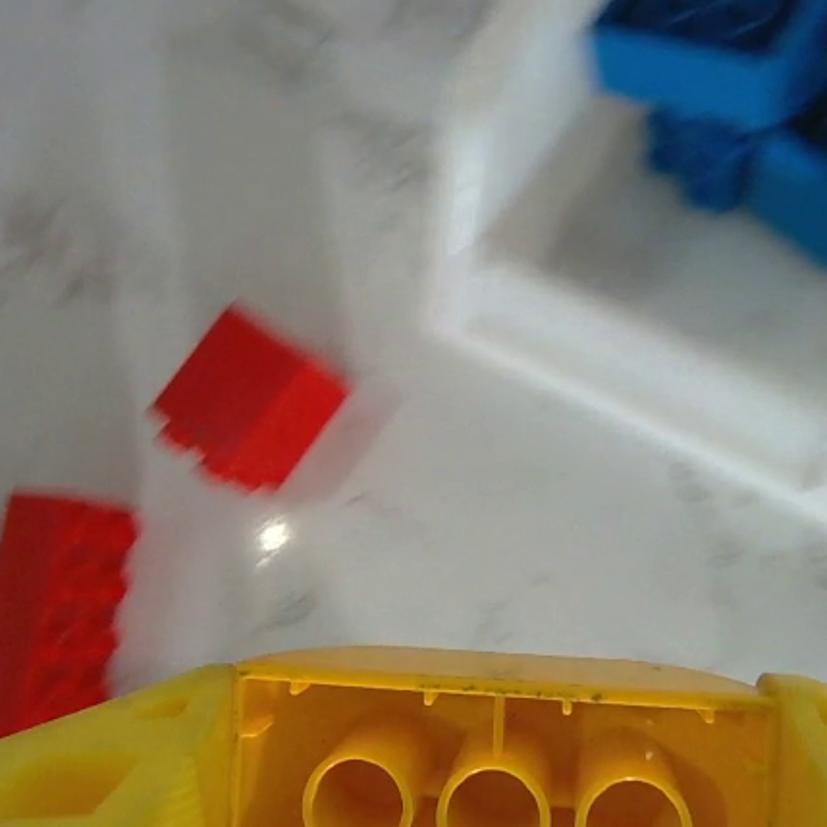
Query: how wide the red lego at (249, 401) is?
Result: Around 4 centimetres, I'd say.
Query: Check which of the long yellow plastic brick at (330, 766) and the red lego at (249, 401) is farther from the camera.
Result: The red lego is further.
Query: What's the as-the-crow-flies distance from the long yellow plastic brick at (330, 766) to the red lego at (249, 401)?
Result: The distance is about 13 centimetres.
